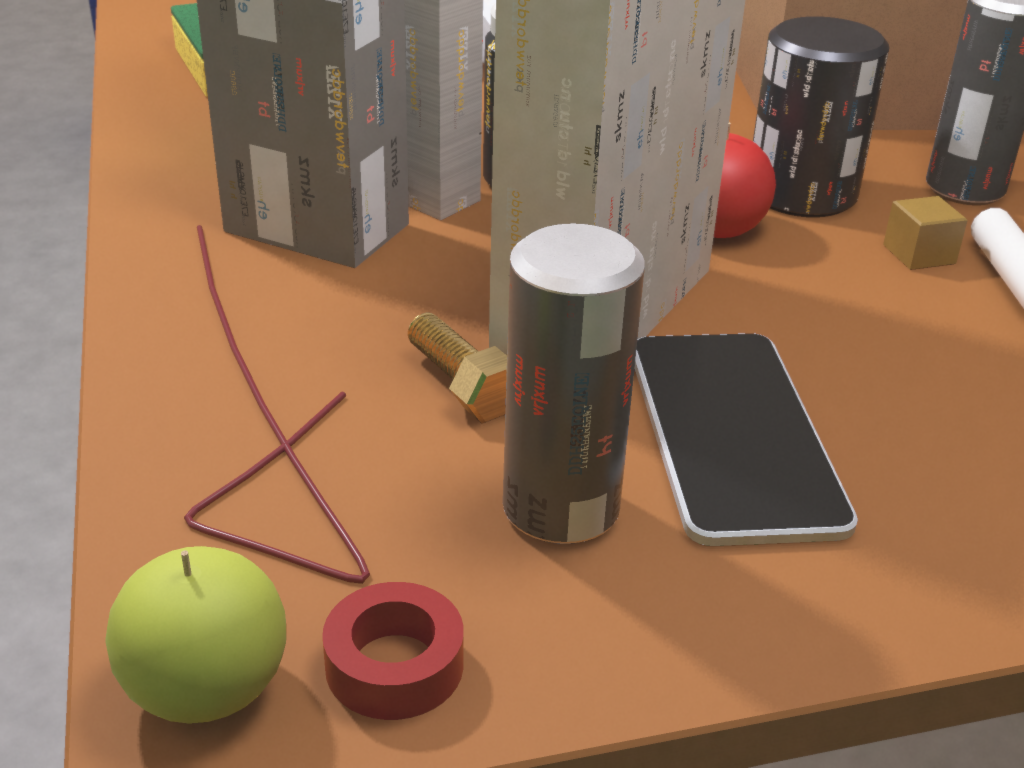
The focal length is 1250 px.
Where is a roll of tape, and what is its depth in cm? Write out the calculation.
Position in the image: (397, 680)
Endpoints: (323, 651), (463, 651)
Span in pixels = 463 − 323 = 140 px
True span ≈ 5.2 cm
Distance from the camera = focal length × true span ÷ span in pixels = 1250 × 5.2 ÷ 140 = 46.4 cm
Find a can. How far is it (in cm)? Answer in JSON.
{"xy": [569, 379], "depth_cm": 49.5}
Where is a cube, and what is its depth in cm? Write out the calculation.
Position in the image: (924, 232)
Endpoints: (888, 224), (961, 241)
Span in pixels = √((961 − 888)² + (241 − 224)²) = 75 px
True span ≈ 4.4 cm
Distance from the camera = focal length × true span ÷ span in pixels = 1250 × 4.4 ÷ 75 = 73.3 cm
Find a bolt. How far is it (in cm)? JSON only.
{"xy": [464, 366], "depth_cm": 61.2}
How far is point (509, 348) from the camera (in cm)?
51.0
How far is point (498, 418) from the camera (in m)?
0.624
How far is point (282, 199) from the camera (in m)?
0.739
